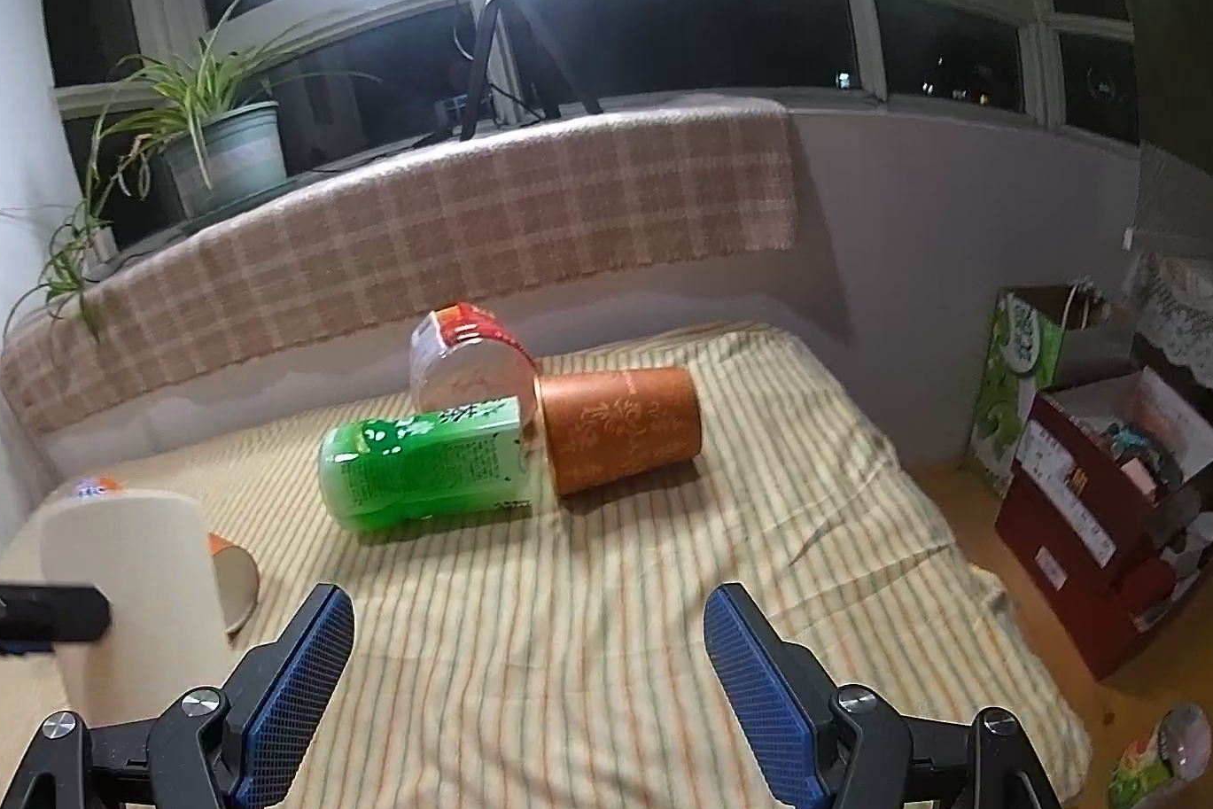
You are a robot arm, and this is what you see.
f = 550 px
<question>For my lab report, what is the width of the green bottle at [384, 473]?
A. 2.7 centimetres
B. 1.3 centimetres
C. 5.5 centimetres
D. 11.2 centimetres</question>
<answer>C</answer>
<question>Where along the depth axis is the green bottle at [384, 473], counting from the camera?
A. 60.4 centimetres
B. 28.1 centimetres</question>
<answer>B</answer>
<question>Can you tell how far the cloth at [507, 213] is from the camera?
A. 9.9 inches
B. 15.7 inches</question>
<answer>B</answer>
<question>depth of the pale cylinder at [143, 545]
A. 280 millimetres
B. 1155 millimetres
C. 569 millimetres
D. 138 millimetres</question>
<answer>D</answer>
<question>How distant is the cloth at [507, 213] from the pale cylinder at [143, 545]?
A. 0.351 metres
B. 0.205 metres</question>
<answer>A</answer>
